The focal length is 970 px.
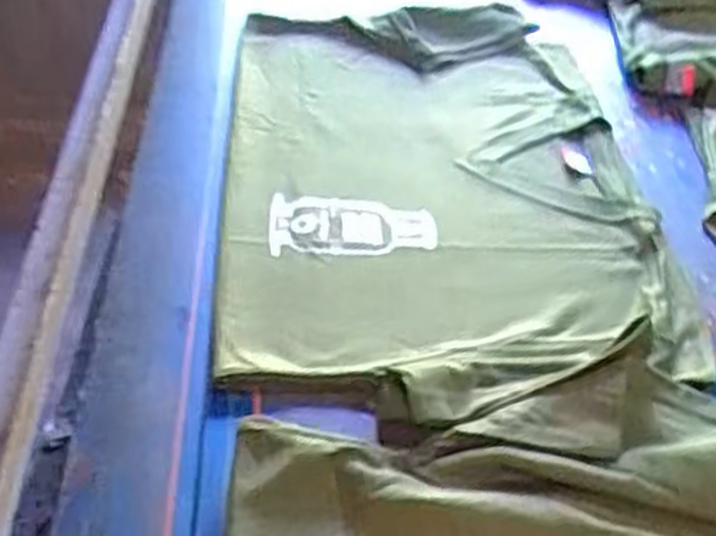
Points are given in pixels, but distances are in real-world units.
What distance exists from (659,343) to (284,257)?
0.279m

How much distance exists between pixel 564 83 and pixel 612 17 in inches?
6.12

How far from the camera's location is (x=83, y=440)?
0.609m

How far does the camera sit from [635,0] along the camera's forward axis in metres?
1.052

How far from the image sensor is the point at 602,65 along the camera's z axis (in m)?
1.013

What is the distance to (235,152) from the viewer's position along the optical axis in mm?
818

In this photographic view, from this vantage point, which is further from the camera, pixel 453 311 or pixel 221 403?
pixel 453 311

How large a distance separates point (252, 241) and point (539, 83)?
1.213 feet

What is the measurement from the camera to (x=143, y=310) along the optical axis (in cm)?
67.8

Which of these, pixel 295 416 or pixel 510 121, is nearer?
pixel 295 416

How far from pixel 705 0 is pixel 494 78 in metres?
0.297

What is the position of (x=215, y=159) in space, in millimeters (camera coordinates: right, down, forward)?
(-116, -89, 797)

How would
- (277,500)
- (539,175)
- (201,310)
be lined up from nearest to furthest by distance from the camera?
(277,500), (201,310), (539,175)

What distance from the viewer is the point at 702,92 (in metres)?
0.920

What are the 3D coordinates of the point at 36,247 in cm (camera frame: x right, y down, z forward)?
(-23.7, -1.7, 73.6)

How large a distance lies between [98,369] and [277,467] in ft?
0.530

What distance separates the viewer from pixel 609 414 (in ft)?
1.947

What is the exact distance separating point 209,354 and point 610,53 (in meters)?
0.594

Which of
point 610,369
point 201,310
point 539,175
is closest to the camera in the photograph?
point 610,369

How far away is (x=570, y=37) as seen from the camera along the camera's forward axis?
1015mm

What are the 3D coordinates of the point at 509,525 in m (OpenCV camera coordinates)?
(0.086, 0.145, 0.559)

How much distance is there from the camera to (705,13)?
1027 millimetres

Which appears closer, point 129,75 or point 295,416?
point 295,416
